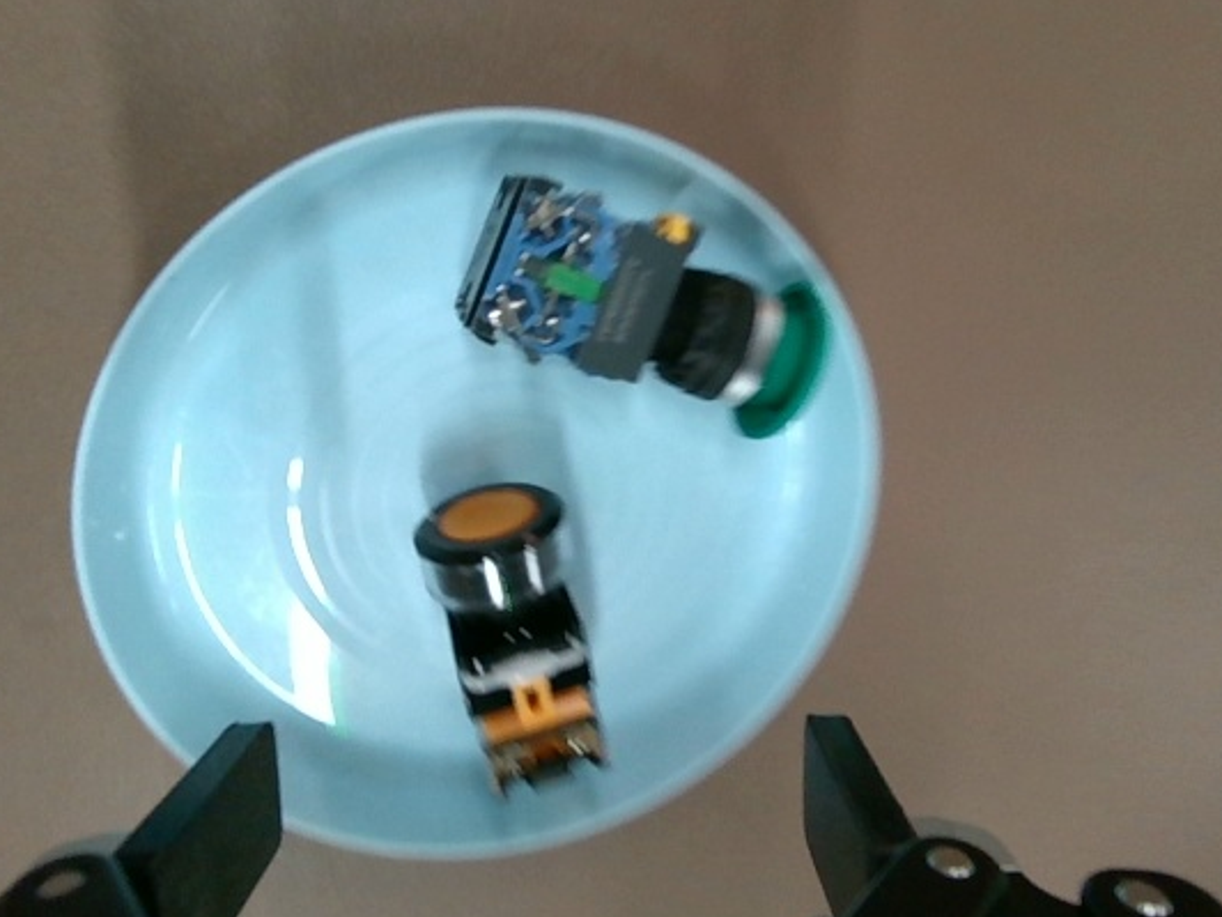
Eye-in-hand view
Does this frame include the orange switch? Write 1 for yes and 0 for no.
1
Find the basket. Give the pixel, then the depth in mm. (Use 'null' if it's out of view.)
null
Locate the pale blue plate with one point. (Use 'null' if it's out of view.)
(x=205, y=463)
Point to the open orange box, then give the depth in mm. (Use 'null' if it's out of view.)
null
